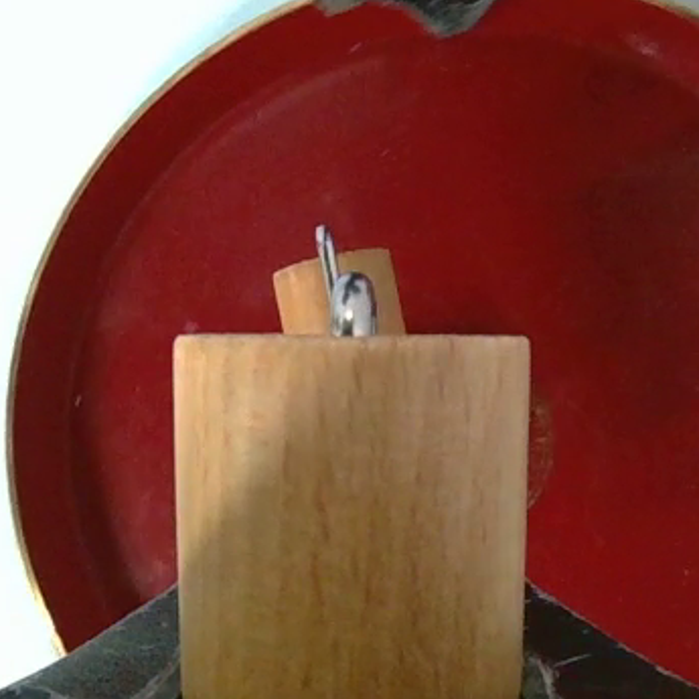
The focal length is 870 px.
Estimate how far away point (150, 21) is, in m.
0.317
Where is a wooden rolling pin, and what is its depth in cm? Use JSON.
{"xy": [353, 436], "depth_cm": 7.4}
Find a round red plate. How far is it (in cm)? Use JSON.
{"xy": [620, 203], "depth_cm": 28.8}
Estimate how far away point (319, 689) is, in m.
0.077
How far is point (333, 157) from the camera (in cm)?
30.4
